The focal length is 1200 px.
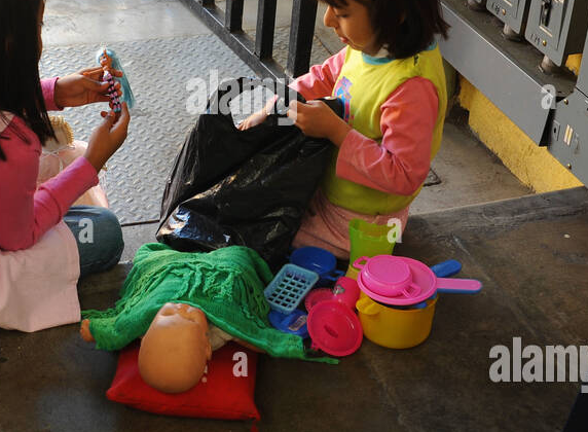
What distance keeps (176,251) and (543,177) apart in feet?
4.13

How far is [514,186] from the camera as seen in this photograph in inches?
132

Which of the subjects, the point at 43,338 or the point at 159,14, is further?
the point at 159,14

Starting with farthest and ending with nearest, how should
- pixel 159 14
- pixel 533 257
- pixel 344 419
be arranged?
pixel 159 14, pixel 533 257, pixel 344 419

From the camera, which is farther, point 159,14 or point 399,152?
point 159,14

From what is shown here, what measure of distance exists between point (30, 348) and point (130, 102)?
547 mm

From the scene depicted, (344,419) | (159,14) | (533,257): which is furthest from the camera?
(159,14)

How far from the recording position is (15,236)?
7.24ft

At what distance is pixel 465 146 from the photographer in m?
3.53

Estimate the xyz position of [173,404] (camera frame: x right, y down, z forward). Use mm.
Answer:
(-212, 330, 2111)

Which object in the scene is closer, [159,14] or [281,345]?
[281,345]

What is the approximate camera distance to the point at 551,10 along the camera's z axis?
287 cm

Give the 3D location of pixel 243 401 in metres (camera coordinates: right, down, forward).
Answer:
(-0.09, 0.33, 2.12)

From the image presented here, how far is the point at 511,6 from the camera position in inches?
119

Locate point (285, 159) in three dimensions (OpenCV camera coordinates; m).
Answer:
(-0.02, -0.12, 2.46)

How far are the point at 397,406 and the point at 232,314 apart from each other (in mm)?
341

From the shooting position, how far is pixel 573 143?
2837 mm

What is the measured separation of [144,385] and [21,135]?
1.62 feet

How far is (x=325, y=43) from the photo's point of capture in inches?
156

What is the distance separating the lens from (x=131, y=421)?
2110mm

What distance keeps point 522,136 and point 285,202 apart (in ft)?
3.70

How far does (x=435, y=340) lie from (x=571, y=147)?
2.41 ft

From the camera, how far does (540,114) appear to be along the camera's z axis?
2938 millimetres
